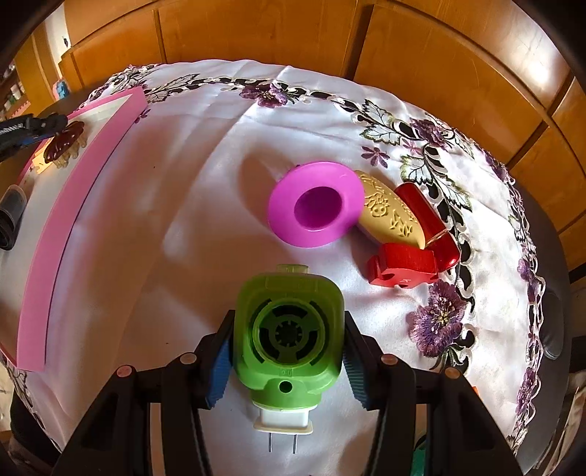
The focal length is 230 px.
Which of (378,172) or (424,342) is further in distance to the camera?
(378,172)

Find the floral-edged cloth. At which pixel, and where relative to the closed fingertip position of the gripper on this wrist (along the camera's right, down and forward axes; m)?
(183,183), offset (-0.079, -0.090, 0.020)

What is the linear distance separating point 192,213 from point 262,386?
0.114 m

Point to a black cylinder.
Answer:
[9, 220]

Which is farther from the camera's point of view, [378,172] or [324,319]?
[378,172]

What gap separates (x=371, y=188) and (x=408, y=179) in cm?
7.4

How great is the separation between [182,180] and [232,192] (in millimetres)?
43

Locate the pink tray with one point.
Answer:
[77,205]

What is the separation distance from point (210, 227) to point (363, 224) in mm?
98

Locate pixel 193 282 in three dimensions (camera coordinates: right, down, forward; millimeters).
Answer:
(-55, 16, 124)

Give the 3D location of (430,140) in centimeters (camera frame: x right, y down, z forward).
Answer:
(17.5, -14.2, 20.9)

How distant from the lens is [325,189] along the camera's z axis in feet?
0.403

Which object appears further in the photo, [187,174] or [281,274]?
[187,174]

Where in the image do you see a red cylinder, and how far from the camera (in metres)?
(429, 223), 0.136 metres

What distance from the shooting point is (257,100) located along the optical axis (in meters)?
0.199

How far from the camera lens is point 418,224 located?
0.132 m

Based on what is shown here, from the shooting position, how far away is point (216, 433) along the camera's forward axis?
0.299 feet

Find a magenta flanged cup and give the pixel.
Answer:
(315, 209)

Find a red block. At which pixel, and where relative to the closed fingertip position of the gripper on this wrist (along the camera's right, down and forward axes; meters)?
(403, 266), offset (0.061, -0.031, -0.019)

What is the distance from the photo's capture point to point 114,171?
0.487 feet

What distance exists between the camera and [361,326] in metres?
0.124

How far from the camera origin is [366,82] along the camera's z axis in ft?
0.927

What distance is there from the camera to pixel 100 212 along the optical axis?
0.132 metres
